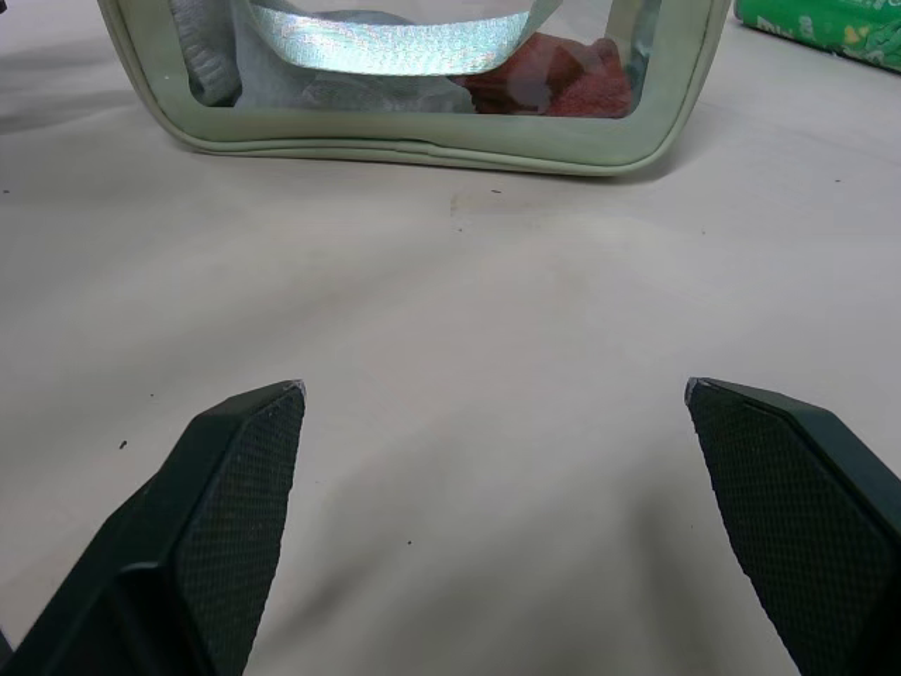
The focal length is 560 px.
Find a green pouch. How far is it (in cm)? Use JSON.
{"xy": [527, 85], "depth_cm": 23.5}
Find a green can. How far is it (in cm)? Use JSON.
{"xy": [855, 28], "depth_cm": 36.8}
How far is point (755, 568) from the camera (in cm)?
8.1
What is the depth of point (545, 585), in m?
0.125
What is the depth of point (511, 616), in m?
0.120
